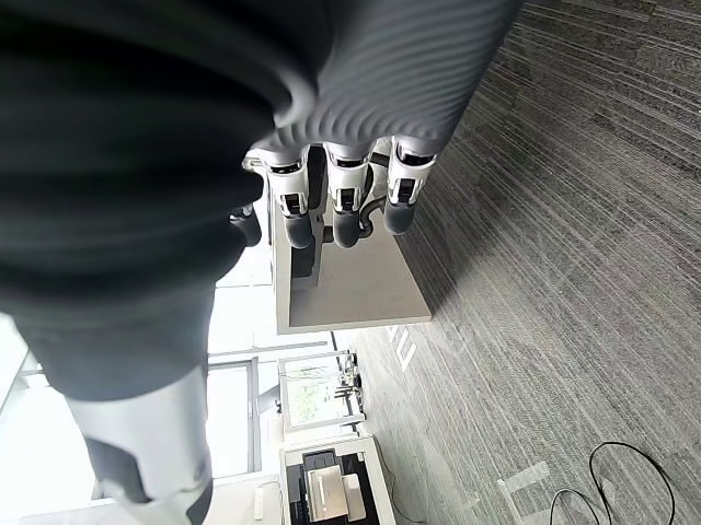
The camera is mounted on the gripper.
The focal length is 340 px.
Seen from the camera, point (573,113) lies at a depth of 751 mm.
The camera is separated from point (429,118) by 94 mm.
Weighing point (280,172) against point (616,200) for camera distance, the nearer is point (280,172).
Point (513,298) lies at roughly 999 mm from the camera.
Depth-wise, point (505,301) exceeds point (417,177) by 886 mm.
